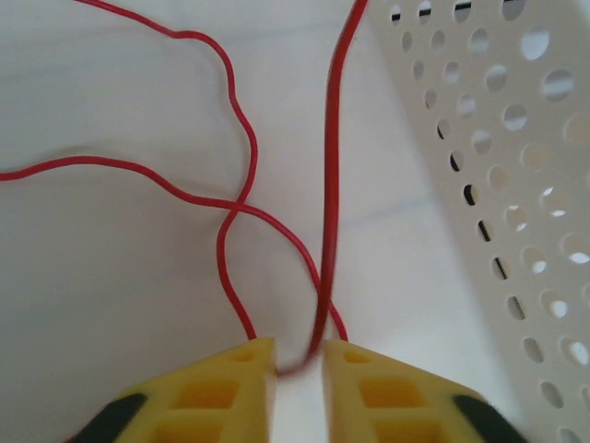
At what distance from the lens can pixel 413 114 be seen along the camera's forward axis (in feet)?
0.535

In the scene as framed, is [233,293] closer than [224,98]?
Yes

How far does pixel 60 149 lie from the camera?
141 millimetres

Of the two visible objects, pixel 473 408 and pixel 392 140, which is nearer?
pixel 473 408

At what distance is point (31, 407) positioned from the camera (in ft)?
0.379

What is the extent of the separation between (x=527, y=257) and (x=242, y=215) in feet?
0.336

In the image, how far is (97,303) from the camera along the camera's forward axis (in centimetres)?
12.7

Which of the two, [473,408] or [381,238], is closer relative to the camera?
[473,408]

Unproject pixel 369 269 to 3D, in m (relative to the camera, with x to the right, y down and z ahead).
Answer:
(0.030, 0.018, 0.144)

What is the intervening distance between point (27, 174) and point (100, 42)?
0.066 m

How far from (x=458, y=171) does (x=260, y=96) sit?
9.0cm

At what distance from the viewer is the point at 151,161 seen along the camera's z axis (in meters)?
0.145

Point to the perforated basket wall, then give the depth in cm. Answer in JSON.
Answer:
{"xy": [515, 185], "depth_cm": 12.2}

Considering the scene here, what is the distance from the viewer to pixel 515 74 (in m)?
0.113

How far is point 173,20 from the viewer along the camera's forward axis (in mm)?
166

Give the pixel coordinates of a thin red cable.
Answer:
[330,185]

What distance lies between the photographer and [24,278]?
4.97 inches

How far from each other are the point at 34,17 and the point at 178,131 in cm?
8.1

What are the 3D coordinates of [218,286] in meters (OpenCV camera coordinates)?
(-0.028, 0.023, 0.135)
